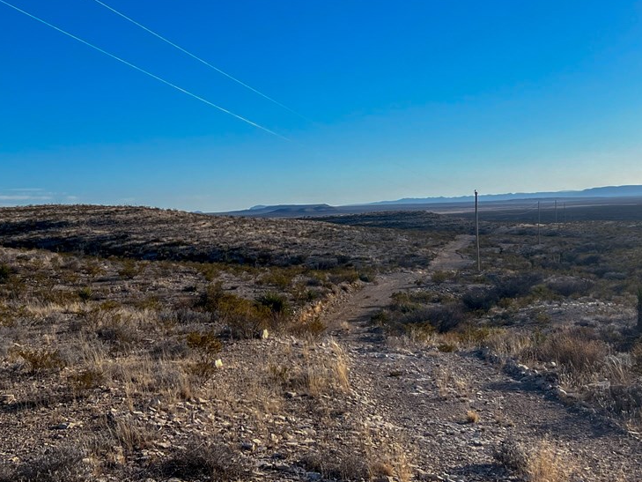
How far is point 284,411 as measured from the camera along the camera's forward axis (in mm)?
8009

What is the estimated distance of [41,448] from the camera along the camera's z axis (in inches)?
242

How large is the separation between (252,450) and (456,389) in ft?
15.8

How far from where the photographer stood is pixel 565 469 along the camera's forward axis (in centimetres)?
632

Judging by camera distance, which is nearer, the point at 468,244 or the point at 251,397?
the point at 251,397

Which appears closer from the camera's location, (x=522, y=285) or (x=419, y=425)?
(x=419, y=425)

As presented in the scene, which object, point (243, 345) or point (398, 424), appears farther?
point (243, 345)

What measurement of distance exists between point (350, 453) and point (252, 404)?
7.40 feet

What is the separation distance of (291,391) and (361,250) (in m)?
39.8

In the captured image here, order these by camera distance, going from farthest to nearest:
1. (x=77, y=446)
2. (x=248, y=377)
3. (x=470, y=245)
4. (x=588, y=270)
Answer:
(x=470, y=245), (x=588, y=270), (x=248, y=377), (x=77, y=446)

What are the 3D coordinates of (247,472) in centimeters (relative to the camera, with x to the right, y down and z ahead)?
(-74, 234, 564)

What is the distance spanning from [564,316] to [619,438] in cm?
1421

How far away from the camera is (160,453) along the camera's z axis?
6.08 m

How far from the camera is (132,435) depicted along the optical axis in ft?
20.9

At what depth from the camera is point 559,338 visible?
14.0 metres

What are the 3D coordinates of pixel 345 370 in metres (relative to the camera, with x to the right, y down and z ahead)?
(0.44, 2.40, 10.43)

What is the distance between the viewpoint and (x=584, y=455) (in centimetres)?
705

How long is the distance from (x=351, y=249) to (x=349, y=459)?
1687 inches

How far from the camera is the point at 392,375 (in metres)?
10.9

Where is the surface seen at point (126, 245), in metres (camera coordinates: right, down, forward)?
(-16.78, 0.40, 46.98)

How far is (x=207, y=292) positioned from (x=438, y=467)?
50.4 feet

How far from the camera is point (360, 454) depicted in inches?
250

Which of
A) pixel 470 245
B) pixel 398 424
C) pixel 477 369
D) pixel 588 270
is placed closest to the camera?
pixel 398 424
